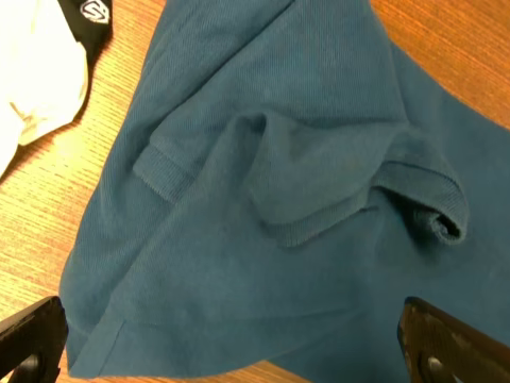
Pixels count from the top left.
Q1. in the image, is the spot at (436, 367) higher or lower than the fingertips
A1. Lower.

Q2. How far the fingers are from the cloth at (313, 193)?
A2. 12.0 centimetres.

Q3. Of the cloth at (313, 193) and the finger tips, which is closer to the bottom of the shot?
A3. The finger tips.

